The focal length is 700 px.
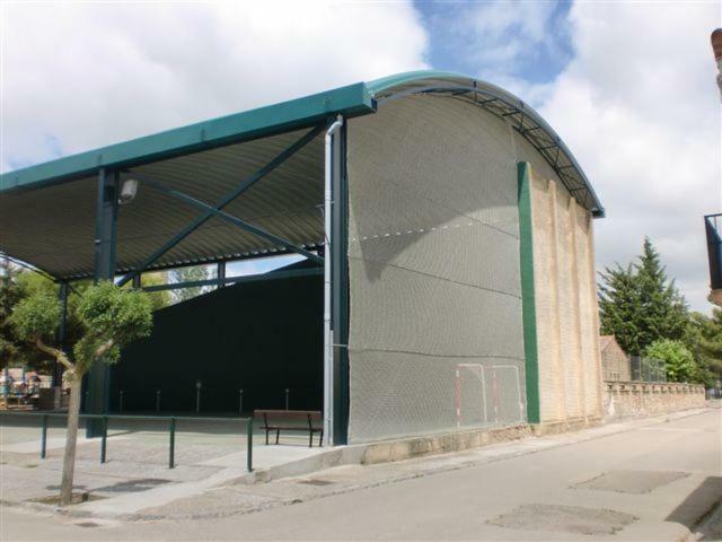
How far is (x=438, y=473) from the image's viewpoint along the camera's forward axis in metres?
13.2

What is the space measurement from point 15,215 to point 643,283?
5634cm

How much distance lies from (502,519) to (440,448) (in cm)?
828

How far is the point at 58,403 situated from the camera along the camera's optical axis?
1356 inches

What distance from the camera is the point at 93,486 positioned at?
11.3 metres

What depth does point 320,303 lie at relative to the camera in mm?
30141

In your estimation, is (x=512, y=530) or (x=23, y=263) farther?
(x=23, y=263)

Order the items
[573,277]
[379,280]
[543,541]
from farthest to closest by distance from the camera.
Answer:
[573,277] → [379,280] → [543,541]

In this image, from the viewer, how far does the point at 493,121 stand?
22.6 m

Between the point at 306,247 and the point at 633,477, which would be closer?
the point at 633,477

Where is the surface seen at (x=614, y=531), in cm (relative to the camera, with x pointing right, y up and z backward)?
(284, -291, -783)

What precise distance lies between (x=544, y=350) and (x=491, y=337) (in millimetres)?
3597

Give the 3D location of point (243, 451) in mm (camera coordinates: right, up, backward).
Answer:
(-2273, -3469, -13477)

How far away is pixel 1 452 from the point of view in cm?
1539

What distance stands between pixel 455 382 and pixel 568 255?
10917mm

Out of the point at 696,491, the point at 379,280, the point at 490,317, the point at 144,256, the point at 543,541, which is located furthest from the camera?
the point at 144,256

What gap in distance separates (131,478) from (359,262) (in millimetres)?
6211

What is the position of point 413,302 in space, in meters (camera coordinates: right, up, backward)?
(1.27, -0.75, -16.91)

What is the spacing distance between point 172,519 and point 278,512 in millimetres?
1356

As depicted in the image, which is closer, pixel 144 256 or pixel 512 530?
pixel 512 530

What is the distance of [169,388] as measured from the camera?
3353cm

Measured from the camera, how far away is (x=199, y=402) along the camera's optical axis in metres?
32.6

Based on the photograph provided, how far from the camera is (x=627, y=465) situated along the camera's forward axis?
1445cm
